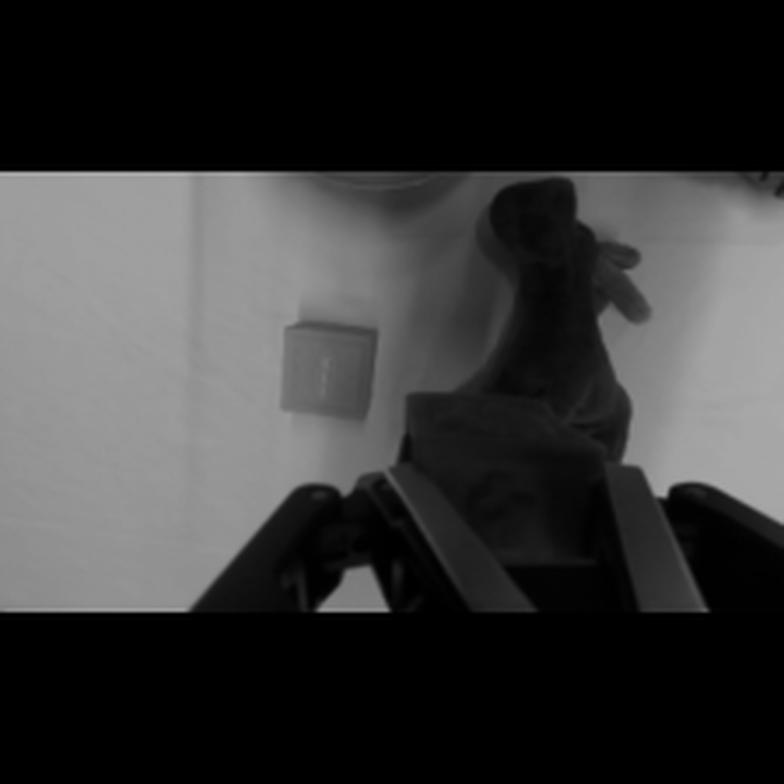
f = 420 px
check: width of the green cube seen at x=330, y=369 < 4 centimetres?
No

